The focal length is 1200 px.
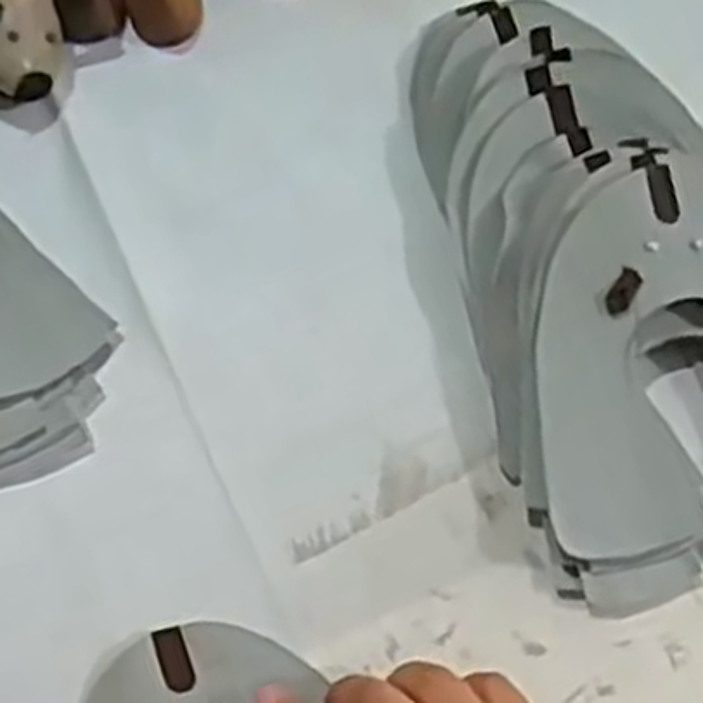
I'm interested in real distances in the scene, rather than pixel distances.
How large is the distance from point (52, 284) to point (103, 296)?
0.078 feet

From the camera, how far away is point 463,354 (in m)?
0.56

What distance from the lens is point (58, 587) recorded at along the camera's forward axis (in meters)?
0.50

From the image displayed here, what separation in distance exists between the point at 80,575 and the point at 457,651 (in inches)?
6.28

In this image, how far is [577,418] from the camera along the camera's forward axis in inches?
20.27

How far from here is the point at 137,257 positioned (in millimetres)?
573

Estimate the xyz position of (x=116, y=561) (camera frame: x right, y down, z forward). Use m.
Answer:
(-0.099, 0.089, 0.502)

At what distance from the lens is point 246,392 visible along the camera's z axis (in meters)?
0.55

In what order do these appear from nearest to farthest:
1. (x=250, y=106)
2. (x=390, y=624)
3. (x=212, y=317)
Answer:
(x=390, y=624)
(x=212, y=317)
(x=250, y=106)

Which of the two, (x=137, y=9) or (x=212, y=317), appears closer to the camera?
(x=212, y=317)

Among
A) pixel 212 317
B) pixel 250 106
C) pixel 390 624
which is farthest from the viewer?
pixel 250 106

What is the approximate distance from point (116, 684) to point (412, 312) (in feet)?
0.71

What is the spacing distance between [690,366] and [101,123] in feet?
1.03

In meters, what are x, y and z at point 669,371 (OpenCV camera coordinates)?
(0.146, 0.009, 0.565)

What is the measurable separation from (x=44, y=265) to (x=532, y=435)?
0.23m

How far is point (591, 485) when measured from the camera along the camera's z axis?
0.51 meters

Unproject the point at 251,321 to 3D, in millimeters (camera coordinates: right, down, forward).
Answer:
(-47, -14, 565)

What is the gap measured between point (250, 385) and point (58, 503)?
0.10 metres

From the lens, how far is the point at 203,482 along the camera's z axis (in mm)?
523

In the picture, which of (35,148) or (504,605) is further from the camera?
(35,148)

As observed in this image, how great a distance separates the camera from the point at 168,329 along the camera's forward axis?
556mm

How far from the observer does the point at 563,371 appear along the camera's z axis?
522 mm
